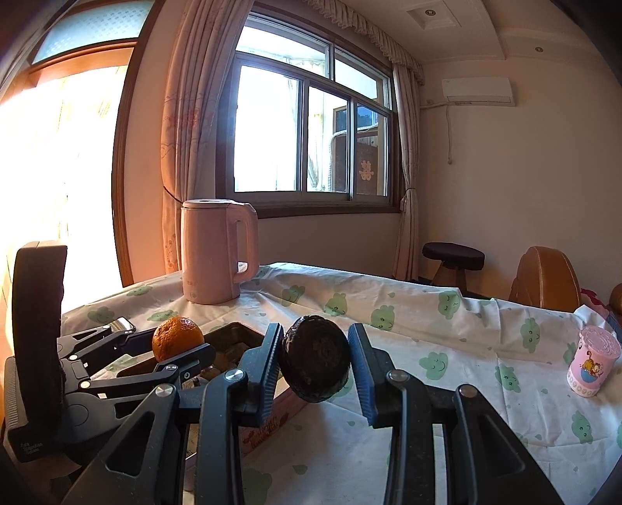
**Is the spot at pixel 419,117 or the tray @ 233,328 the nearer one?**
The tray @ 233,328 is in front.

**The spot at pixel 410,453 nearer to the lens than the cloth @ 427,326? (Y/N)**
Y

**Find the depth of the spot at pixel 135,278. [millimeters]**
The depth is 928 millimeters.

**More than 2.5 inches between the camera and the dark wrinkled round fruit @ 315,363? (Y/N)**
Y

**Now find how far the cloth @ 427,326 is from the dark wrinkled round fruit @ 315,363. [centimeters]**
About 33.2 centimeters.

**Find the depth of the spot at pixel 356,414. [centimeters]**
Roughly 22.3 centimeters from the viewpoint.

